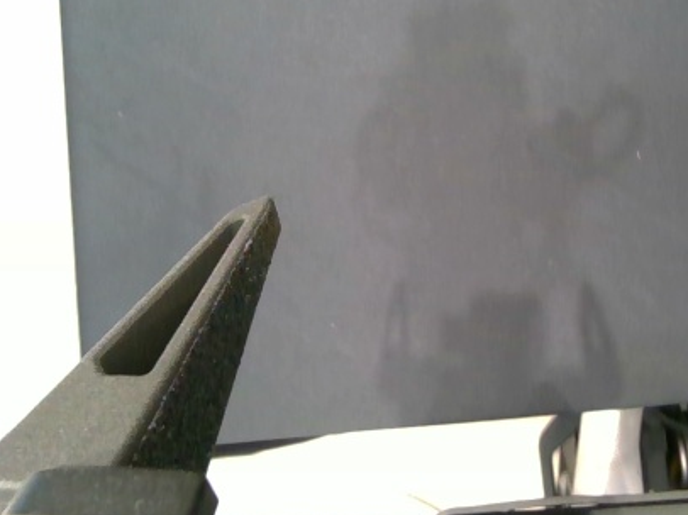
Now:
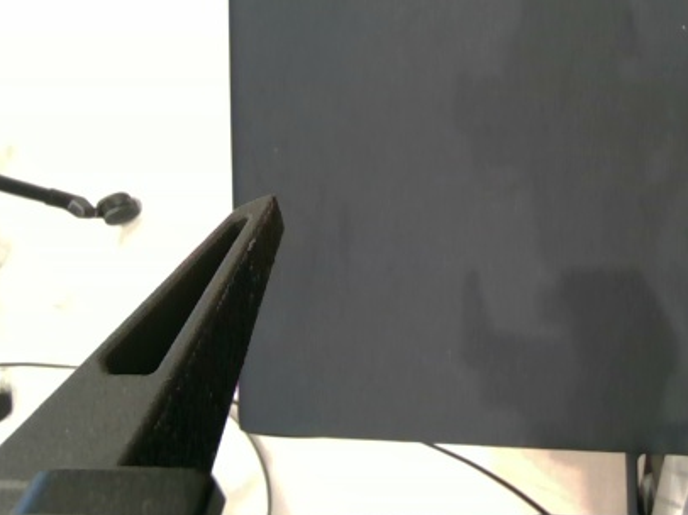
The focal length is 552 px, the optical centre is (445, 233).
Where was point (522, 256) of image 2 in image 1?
[404, 213]
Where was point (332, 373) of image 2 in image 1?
hidden
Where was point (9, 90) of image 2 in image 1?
out of view
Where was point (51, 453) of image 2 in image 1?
on the gripper
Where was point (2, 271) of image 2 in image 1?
out of view
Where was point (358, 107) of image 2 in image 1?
[211, 59]
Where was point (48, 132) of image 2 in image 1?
out of view
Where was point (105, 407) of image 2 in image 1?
on the gripper
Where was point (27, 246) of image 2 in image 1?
out of view
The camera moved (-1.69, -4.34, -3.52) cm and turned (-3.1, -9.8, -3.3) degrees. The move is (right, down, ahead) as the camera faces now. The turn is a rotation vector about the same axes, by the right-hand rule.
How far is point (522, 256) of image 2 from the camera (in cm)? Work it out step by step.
Match in image 1: (404, 213)
Lens distortion: small
Without the rotation = (404, 213) rotated by (3.1, 9.8, 3.3) degrees = (501, 183)
Parallax in y = 183 - 256 = -73 px
Pixels from centre = 183 - 233 = -50 px
Depth = (focal length * move down - pixels from centre * move ahead) / parallax = (552 * (-4.34) - (-50) * (-3.52)) / (-73) = (-2395.68 - 176) / (-73) = -2571.68 / (-73) = 35.2 cm
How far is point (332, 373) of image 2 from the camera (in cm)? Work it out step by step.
Match in image 1: hidden, so can't triangulate
Depth by eye ~ 38.2 cm
